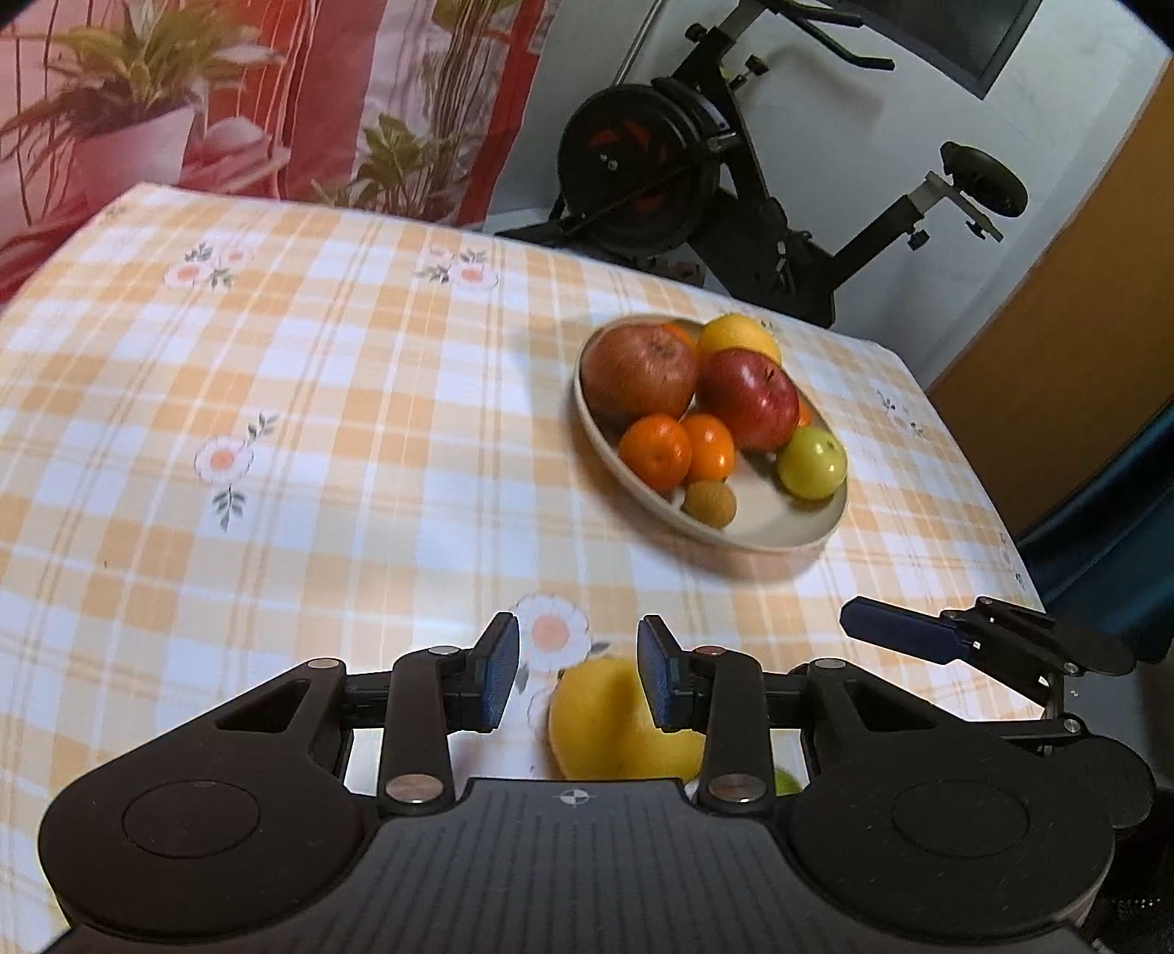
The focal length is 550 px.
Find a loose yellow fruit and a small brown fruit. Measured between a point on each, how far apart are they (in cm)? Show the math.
Loose yellow fruit: at (617, 723), depth ≈ 16.0 cm
Small brown fruit: at (710, 503), depth ≈ 28.4 cm
Gap in the image plane ≈ 8.9 cm
Depth gap = 28.4 − 16.0 = 12.4 cm
Total distance = √(gap in the image plane² + depth gap²) = √(8.9² + 12.4²) = 15.3 cm
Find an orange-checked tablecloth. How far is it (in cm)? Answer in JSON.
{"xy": [331, 441], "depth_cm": 25.6}
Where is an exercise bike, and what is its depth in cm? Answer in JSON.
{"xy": [698, 169], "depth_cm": 109.6}
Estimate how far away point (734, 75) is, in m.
0.953
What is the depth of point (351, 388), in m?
0.279
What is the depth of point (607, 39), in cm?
112.2
